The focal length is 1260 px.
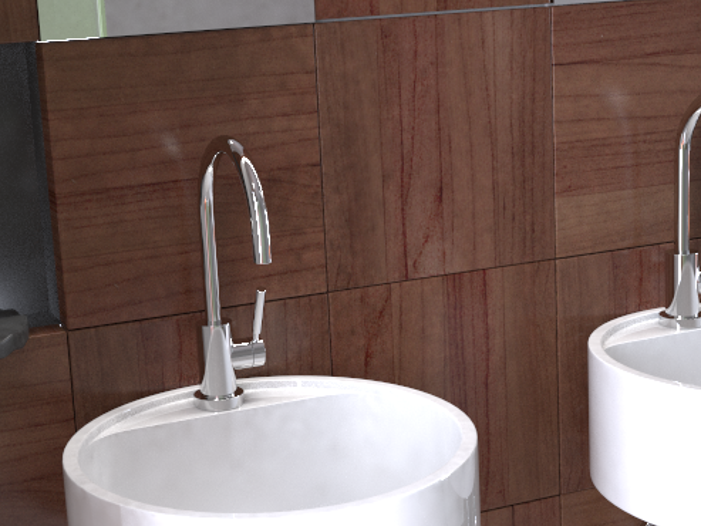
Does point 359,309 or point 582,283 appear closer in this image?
point 359,309

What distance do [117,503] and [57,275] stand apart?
0.37 metres

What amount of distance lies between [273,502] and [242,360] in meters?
0.17

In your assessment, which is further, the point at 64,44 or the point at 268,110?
the point at 268,110

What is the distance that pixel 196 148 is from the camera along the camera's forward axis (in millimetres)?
1407

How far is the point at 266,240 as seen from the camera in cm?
122

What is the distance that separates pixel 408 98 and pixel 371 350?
1.01 feet

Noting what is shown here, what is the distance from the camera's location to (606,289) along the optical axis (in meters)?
1.67

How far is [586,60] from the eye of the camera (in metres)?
1.60

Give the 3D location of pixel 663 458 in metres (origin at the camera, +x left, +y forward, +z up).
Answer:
(-0.34, 1.41, -0.21)

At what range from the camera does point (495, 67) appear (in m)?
1.55

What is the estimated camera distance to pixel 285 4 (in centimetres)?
142

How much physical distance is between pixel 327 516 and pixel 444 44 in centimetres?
66

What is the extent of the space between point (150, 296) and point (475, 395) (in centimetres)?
45

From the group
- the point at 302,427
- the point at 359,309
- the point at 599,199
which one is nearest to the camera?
the point at 302,427

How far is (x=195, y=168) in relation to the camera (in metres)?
1.41

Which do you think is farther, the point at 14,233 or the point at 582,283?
the point at 582,283

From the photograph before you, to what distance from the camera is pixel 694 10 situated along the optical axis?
1.66 m

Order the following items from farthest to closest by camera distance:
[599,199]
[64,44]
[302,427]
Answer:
[599,199], [302,427], [64,44]

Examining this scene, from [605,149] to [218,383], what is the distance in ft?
1.96

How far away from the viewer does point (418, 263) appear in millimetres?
1551

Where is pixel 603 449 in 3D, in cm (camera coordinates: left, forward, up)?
(-29, 151, -22)

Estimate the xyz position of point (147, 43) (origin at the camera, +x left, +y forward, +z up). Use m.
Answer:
(0.22, 1.36, 0.24)
